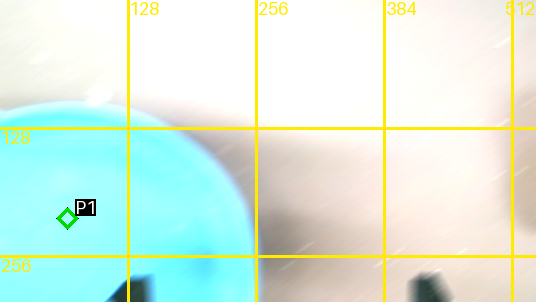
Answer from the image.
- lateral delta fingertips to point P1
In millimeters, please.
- 133 millimeters to the left
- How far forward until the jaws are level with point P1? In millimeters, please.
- 94 millimeters
